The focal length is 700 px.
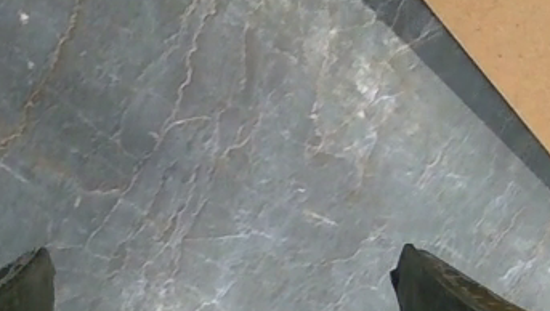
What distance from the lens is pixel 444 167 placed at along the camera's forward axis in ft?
0.759

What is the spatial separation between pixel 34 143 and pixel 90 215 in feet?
0.087

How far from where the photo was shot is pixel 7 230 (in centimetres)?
19.5

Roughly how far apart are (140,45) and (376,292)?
112 mm

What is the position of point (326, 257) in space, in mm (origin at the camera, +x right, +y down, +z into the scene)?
(16, 33, 226)

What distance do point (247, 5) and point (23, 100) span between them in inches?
2.71

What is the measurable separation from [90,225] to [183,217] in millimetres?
28

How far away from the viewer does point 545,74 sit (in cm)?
22.1

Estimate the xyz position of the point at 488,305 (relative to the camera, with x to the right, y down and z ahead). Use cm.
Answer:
(3.3, 2.3, 10.9)

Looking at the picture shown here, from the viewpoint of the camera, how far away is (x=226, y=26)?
0.661 feet

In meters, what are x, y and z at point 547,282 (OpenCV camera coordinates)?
(0.098, 0.046, 0.254)

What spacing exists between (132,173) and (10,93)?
0.041 m

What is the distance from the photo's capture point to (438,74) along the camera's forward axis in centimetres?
22.4

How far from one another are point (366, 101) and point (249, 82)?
3.8 centimetres

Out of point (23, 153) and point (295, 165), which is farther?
point (295, 165)

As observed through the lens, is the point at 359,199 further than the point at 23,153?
Yes

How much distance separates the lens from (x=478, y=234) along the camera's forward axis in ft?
0.790

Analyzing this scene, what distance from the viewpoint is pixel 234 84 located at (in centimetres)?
20.6

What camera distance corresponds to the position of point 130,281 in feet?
0.686

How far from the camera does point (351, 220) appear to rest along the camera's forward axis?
0.226 meters
